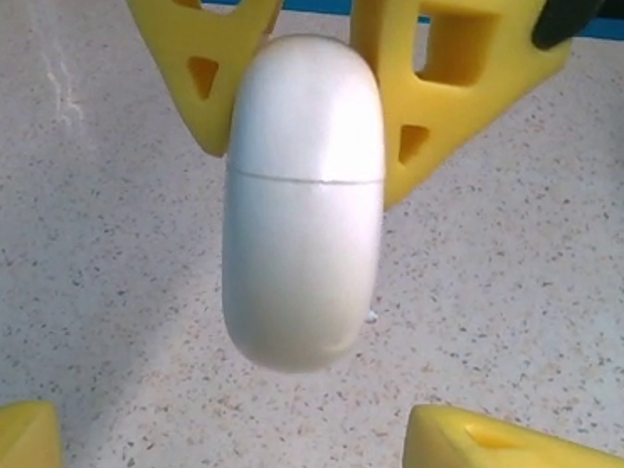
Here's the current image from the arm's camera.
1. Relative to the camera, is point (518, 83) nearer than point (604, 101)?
yes
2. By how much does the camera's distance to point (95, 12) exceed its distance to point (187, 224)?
25.0 cm
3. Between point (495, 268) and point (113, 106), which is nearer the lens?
point (495, 268)
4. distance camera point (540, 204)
43.7 cm
